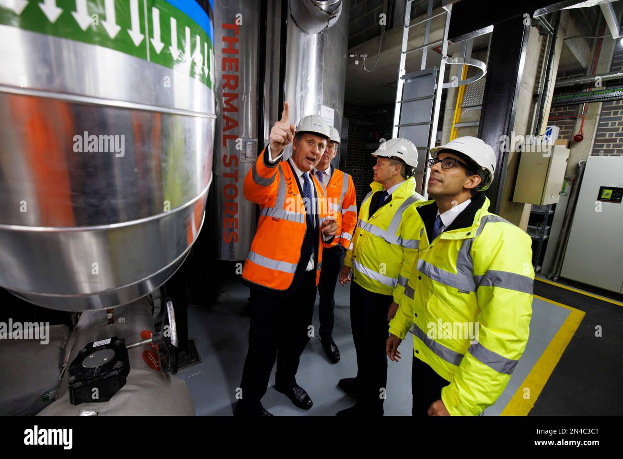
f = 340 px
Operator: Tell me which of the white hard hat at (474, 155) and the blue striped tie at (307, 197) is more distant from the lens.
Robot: blue striped tie
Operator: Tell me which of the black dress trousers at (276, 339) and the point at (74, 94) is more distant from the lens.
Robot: black dress trousers at (276, 339)
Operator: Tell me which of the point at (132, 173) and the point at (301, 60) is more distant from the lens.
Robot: point at (301, 60)
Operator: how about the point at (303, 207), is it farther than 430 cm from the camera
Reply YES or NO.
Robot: NO.
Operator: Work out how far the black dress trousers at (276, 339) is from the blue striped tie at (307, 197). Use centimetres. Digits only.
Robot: 78
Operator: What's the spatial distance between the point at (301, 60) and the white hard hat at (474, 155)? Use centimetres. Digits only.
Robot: 168
